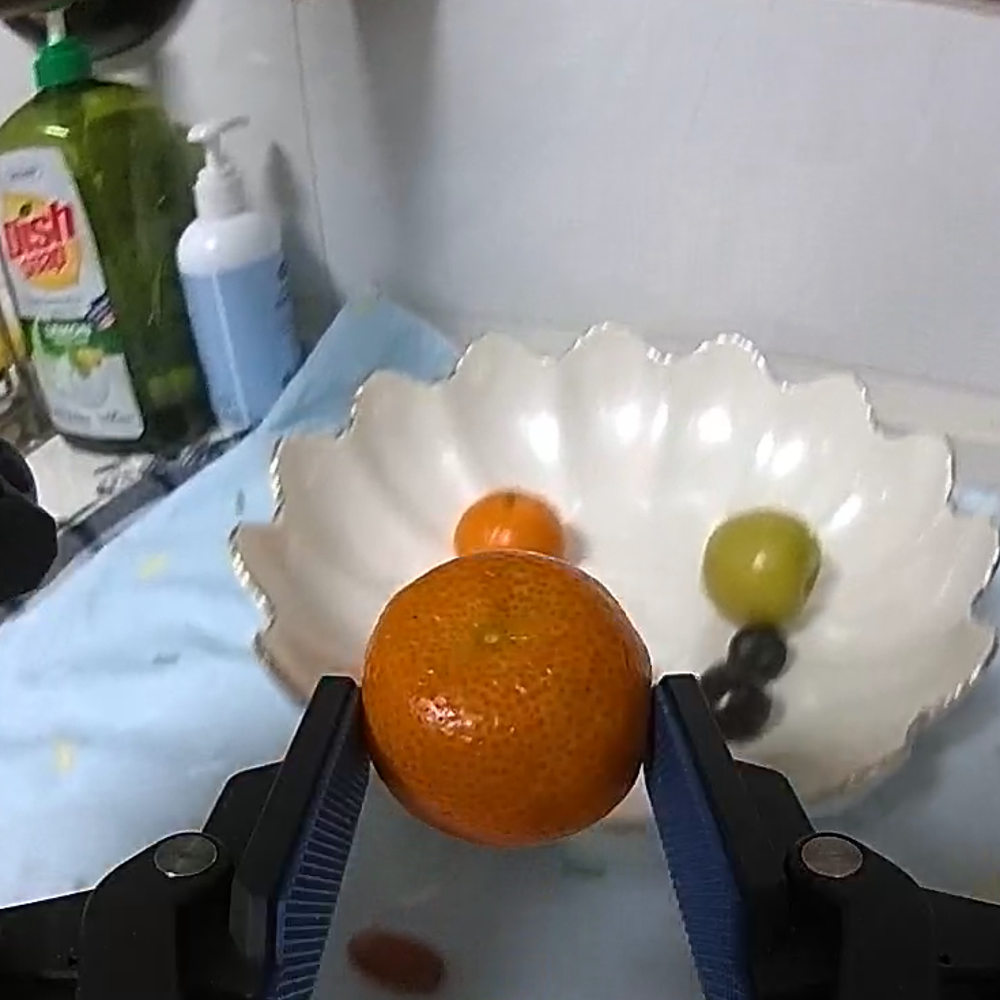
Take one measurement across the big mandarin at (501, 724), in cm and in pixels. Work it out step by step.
Physical span ≈ 4.2 cm
Opposite edges: (490, 846), (517, 552)
Span in the image = √((517 − 490)² + (846 − 552)²) = 295 px
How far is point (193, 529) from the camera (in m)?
0.407
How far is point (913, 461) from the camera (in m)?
0.325
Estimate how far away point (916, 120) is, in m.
0.321
